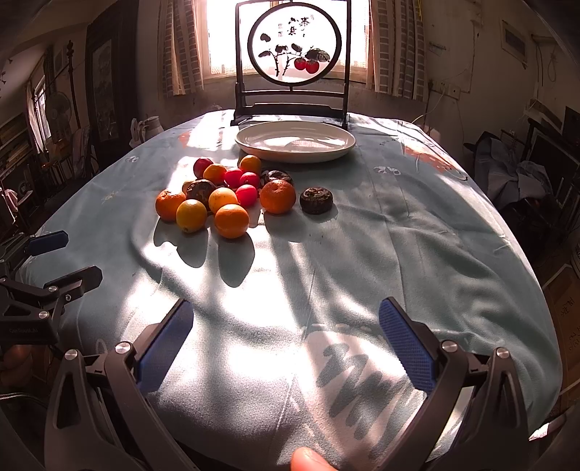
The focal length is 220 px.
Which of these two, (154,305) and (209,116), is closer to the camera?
(154,305)

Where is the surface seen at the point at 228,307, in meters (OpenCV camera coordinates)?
(-0.046, 0.057, 0.167)

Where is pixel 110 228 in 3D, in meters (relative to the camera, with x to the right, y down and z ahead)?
(-0.273, -0.013, 0.266)

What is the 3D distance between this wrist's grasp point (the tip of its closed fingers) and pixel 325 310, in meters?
0.060

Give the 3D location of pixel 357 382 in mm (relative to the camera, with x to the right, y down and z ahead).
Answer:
(44, 93, 114)

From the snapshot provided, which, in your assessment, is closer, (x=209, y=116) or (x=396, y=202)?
(x=396, y=202)

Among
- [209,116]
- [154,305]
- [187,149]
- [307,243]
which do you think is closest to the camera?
[154,305]

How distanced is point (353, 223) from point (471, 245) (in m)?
0.172

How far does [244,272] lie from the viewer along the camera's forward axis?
0.679ft

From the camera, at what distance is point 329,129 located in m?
0.501

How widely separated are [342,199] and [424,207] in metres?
0.120

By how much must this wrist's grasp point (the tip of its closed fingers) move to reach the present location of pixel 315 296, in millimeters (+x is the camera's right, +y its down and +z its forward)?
(23, 15, 56)

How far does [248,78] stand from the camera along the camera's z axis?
1.080 metres

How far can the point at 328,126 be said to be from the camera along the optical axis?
50.5cm

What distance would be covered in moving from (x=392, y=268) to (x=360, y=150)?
320 millimetres

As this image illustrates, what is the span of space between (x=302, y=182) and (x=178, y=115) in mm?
1460

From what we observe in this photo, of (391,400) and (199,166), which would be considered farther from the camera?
(199,166)

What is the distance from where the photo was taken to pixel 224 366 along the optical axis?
12.5cm

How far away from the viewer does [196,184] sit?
28.2 cm

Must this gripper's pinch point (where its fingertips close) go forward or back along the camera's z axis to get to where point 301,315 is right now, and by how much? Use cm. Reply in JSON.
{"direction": "forward", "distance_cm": 3.8}

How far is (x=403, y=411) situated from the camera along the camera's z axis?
0.095 metres

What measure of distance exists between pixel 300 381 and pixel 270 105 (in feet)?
2.394

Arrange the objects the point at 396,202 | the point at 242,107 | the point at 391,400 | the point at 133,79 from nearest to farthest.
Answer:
the point at 391,400 → the point at 396,202 → the point at 242,107 → the point at 133,79

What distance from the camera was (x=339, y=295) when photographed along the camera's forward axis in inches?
7.24

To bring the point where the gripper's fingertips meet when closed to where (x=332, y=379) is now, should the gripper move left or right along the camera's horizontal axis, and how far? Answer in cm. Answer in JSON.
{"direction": "right", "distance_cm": 2.7}

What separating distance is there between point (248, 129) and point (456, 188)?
471mm

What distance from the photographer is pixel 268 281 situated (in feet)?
0.648
